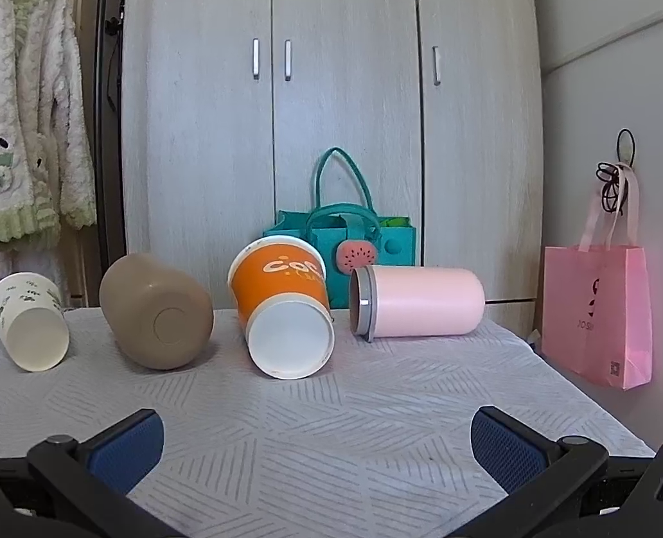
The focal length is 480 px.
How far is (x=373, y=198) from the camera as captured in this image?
1.089 meters

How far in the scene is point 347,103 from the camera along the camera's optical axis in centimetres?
103.9

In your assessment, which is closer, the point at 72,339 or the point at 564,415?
the point at 564,415

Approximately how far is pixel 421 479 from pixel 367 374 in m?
0.120

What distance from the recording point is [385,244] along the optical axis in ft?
2.935

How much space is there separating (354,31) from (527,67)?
0.468m

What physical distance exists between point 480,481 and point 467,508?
0.069 feet

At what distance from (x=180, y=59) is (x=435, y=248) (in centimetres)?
74.6

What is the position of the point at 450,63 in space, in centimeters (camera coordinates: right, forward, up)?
(28.9, 106.0, 50.3)

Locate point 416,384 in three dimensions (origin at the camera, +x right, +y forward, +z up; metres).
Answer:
(0.055, 0.295, -0.073)

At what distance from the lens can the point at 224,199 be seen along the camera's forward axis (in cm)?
103.4

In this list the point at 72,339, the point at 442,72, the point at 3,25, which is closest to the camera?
the point at 72,339

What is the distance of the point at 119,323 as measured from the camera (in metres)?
0.301

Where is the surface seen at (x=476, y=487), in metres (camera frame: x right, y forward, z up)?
(0.064, 0.186, -0.095)

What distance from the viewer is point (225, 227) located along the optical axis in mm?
1045

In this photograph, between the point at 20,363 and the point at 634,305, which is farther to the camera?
the point at 634,305

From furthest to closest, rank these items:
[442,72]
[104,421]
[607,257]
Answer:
1. [442,72]
2. [607,257]
3. [104,421]

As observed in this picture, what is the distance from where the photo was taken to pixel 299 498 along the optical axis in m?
0.182

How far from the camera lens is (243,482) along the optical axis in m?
0.191

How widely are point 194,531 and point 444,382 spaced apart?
0.621 feet

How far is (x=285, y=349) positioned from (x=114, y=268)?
169mm

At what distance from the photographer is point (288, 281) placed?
1.063 ft
